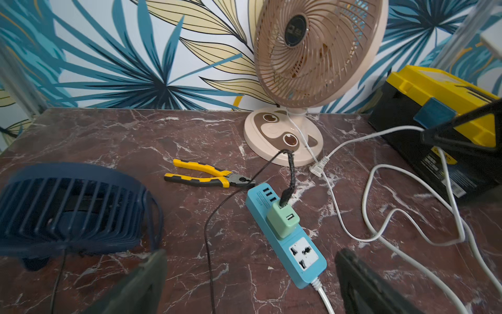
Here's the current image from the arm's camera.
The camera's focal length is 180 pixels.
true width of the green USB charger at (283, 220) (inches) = 1.7
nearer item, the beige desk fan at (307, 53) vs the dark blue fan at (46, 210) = dark blue fan
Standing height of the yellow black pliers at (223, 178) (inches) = 0.7
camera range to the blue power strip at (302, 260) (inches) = 10.2
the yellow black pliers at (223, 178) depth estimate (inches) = 13.7
